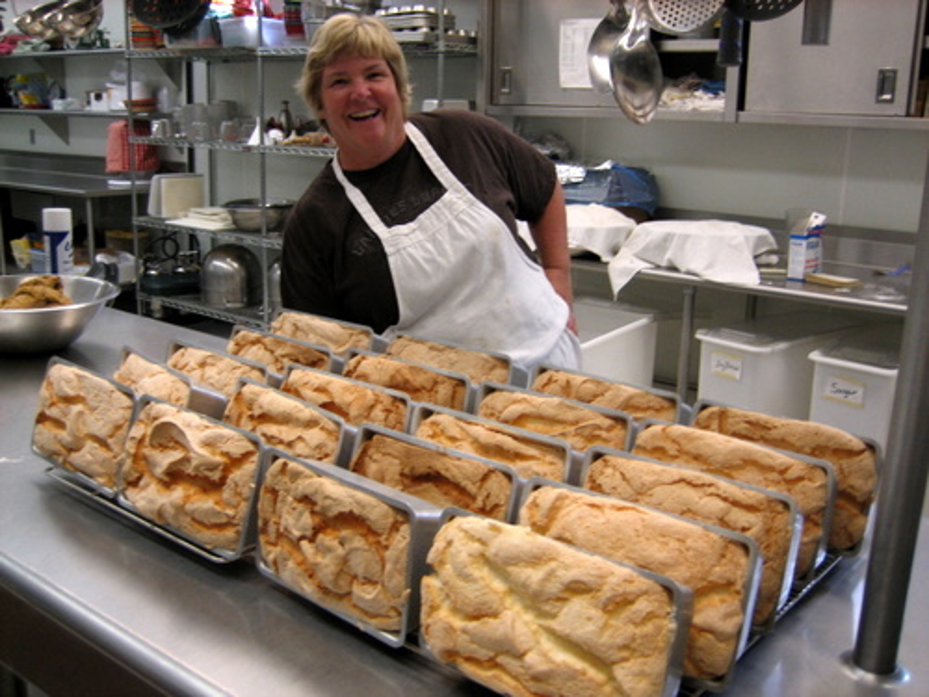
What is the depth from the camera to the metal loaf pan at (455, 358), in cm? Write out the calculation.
Edge pixels: (386, 349), (524, 376)
Actual span across the line of sight ≈ 21.3 cm
Span in the image = √((524 − 386)² + (376 − 349)²) = 141 px
Focal length ≈ 880 px
Distance from the camera = focal length × actual span ÷ span in the image = 880 × 21.3 ÷ 141 = 132.9 cm
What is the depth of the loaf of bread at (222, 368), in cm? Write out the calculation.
Edge pixels: (172, 350), (263, 383)
Actual span across the line of sight ≈ 14.4 cm
Span in the image = √((263 − 172)² + (383 − 350)²) = 97 px
Distance from the camera = focal length × actual span ÷ span in the image = 880 × 14.4 ÷ 97 = 130.6 cm
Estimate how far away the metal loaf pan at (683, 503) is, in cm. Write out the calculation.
Edge pixels: (591, 459), (777, 609)
Actual span across the line of sight ≈ 22.8 cm
Span in the image = √((777 − 591)² + (609 − 459)²) = 239 px
Distance from the camera = focal length × actual span ÷ span in the image = 880 × 22.8 ÷ 239 = 83.9 cm
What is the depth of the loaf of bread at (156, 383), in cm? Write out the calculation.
Edge pixels: (119, 365), (189, 399)
Actual span across the line of sight ≈ 11.0 cm
Span in the image = √((189 − 119)² + (399 − 365)²) = 78 px
Distance from the camera = focal length × actual span ÷ span in the image = 880 × 11.0 ÷ 78 = 124.1 cm
